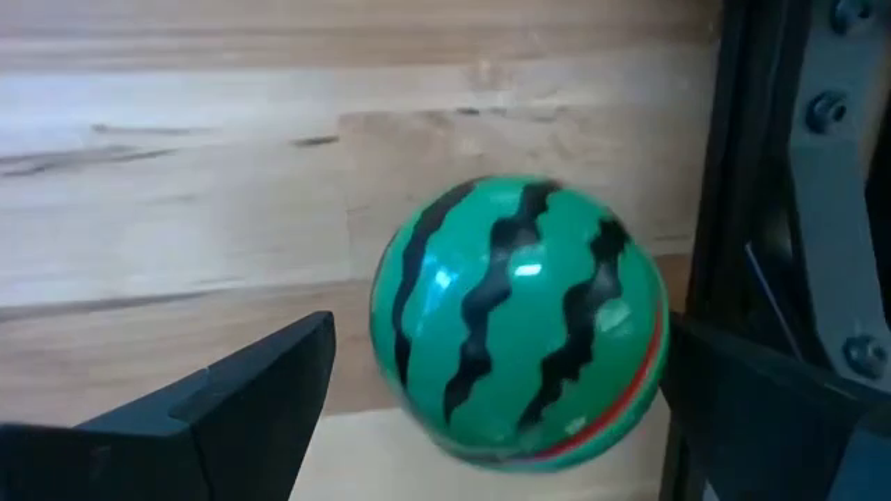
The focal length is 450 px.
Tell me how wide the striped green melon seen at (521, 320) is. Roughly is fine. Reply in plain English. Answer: My estimate is 2 inches.
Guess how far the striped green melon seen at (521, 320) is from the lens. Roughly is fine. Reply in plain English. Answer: The striped green melon seen at (521, 320) sits about 3 inches away.
